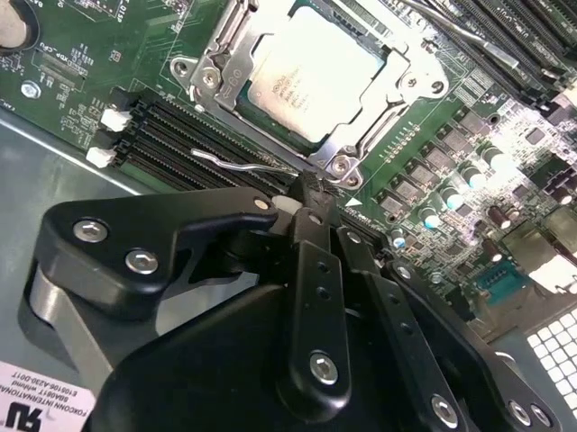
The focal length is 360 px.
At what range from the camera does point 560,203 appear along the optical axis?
0.553 feet

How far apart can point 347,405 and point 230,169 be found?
0.130 metres

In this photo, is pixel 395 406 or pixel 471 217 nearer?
pixel 395 406

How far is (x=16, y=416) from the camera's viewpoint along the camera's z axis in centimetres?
9.3

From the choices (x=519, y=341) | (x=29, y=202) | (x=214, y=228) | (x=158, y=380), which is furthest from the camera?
(x=519, y=341)

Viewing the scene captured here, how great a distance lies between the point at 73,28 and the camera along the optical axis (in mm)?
144

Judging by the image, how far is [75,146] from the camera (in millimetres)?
173

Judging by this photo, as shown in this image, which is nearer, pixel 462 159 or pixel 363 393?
pixel 363 393

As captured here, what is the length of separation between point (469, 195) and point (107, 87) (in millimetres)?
180

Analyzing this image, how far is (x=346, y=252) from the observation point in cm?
11.4

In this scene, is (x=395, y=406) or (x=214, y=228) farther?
(x=214, y=228)

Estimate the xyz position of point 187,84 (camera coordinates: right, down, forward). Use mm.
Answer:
(-43, -56, 153)

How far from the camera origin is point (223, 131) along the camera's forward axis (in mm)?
167

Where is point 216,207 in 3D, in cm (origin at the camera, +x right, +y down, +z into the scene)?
(-1.9, -0.2, 9.9)

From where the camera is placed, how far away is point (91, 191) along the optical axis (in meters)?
0.164

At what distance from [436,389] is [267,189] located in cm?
12.7

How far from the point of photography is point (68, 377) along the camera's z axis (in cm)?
10.6

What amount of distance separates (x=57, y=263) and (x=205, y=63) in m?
0.107

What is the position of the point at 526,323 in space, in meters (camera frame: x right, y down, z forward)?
(0.126, 0.058, 0.187)

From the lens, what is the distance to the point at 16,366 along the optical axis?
10.1 cm

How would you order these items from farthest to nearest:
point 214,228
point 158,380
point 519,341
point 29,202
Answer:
point 519,341 > point 29,202 > point 214,228 > point 158,380

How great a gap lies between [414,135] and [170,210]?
121 millimetres

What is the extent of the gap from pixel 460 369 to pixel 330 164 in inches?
4.00
